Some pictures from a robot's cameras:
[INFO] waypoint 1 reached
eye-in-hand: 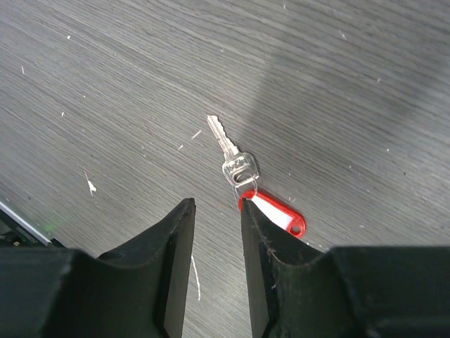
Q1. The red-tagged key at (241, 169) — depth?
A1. 7.5 inches.

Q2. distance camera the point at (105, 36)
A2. 8.0 inches.

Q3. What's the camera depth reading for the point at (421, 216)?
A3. 6.0 inches.

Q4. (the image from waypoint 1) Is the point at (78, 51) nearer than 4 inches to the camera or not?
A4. Nope.

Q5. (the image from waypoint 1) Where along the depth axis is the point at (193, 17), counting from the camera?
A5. 6.8 inches.

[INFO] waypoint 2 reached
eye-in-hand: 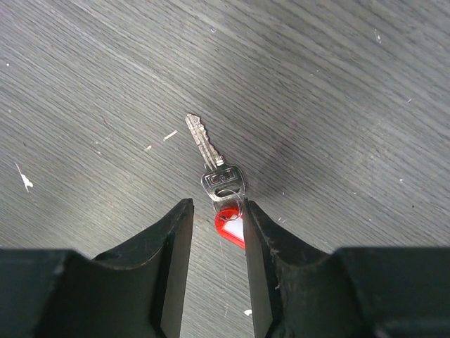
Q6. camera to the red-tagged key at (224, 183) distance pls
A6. 6.1 inches.

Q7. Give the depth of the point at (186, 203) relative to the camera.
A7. 5.4 inches.

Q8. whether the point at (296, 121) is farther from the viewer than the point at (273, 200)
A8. Nope.

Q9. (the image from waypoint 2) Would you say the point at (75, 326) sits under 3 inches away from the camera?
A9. Yep.

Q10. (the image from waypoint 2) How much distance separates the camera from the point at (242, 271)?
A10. 7.2 inches.

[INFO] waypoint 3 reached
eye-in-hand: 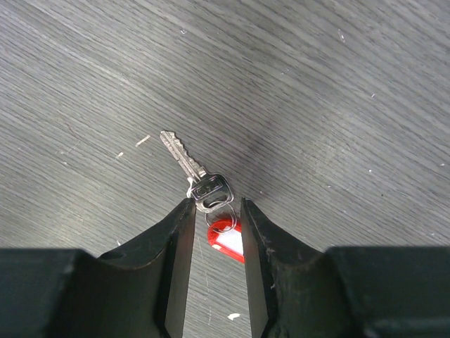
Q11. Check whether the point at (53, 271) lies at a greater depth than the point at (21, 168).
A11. Nope.

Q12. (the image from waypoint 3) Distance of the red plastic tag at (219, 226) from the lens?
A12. 6.3 inches.

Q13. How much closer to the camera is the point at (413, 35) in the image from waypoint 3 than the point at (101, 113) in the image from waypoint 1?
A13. 4.4 inches.

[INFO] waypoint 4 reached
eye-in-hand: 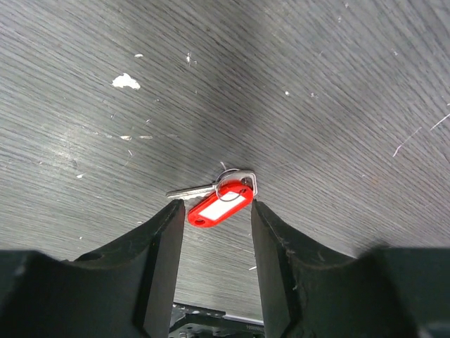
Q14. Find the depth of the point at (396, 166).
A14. 6.3 inches.

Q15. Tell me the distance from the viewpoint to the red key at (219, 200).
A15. 6.4 inches.

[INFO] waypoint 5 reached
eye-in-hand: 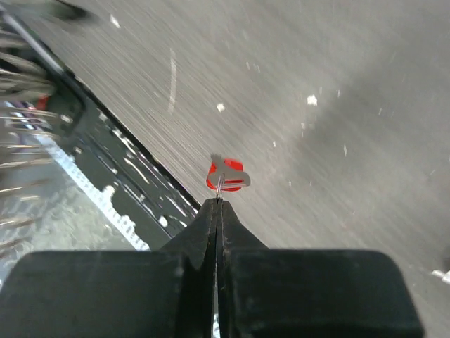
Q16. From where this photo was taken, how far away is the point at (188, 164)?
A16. 14.5 inches.

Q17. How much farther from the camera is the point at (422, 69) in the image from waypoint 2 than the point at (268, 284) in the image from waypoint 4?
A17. 0.8 inches.

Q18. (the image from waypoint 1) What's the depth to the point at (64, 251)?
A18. 1.4 inches.

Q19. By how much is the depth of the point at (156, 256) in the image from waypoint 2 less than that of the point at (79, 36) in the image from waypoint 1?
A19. 5.4 inches.

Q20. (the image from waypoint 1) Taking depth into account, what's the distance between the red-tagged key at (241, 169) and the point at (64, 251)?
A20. 6.3 inches.

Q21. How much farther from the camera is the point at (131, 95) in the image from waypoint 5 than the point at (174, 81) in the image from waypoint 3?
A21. 9.6 inches.

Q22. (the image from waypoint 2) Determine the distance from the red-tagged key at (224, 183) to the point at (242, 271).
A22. 2.7 inches.

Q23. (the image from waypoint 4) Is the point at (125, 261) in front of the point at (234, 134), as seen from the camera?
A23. Yep.

